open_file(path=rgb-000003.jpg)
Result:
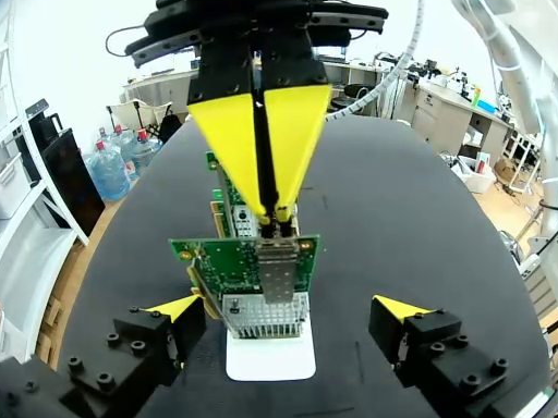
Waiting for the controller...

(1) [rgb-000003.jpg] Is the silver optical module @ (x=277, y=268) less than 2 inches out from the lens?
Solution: nope
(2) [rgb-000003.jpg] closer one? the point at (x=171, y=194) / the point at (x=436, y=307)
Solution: the point at (x=436, y=307)
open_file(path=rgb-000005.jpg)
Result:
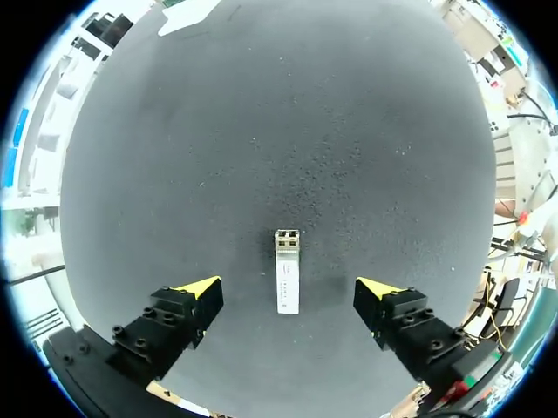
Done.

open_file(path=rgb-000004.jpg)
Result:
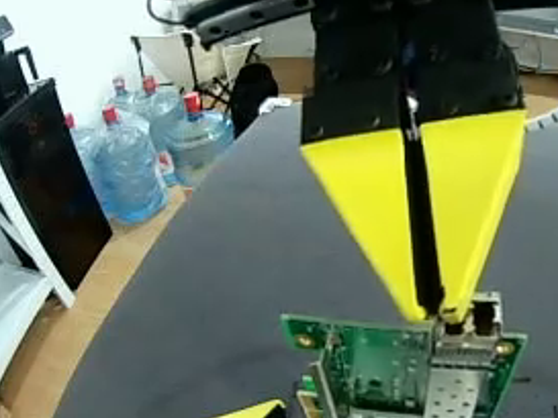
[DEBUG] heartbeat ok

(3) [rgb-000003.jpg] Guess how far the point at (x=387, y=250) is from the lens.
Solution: about 10.7 inches
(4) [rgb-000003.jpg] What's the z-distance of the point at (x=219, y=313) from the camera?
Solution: about 5.2 inches
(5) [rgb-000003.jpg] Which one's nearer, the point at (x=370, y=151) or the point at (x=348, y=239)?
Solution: the point at (x=348, y=239)
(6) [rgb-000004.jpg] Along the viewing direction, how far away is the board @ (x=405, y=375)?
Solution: about 4.3 inches
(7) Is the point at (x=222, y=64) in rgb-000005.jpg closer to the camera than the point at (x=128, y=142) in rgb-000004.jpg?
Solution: yep
